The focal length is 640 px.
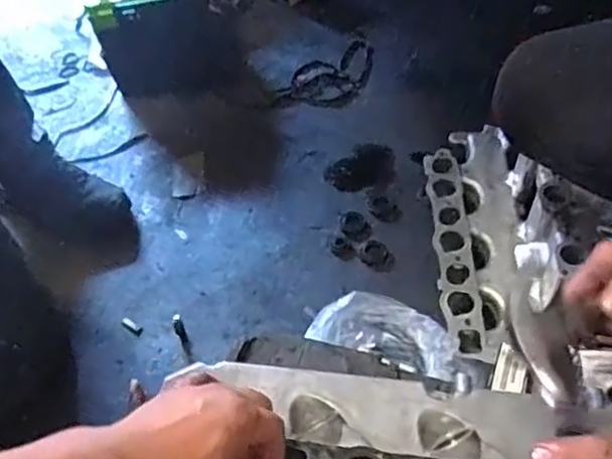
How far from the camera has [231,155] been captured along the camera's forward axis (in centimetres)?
114.6

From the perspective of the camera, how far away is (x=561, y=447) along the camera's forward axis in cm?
40.3

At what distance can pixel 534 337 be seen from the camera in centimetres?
45.4

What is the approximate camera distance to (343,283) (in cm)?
93.8

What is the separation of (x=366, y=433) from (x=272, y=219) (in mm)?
587

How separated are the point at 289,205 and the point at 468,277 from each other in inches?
13.24

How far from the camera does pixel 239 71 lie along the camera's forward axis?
4.285ft

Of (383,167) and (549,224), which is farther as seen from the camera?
(383,167)

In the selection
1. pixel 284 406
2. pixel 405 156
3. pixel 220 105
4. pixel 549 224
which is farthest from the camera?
pixel 220 105

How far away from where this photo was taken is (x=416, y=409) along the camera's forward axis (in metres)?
0.50

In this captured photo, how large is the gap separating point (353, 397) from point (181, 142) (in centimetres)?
78.9

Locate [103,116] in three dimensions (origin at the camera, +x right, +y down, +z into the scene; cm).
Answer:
(-40.3, -22.5, 126.2)

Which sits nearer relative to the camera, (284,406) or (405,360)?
(284,406)

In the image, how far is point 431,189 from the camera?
945 millimetres

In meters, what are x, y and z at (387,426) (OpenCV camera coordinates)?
(0.062, 0.151, 0.488)

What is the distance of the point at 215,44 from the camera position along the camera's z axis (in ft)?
4.49

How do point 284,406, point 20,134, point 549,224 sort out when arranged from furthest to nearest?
point 20,134
point 549,224
point 284,406

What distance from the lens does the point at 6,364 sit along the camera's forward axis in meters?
0.88

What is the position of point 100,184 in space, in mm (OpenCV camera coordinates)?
(-336, -73, 1036)

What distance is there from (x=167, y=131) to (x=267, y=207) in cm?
28.8

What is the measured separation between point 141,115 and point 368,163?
1.544 feet

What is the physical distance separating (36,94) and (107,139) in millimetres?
215

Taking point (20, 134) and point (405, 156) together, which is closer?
point (20, 134)
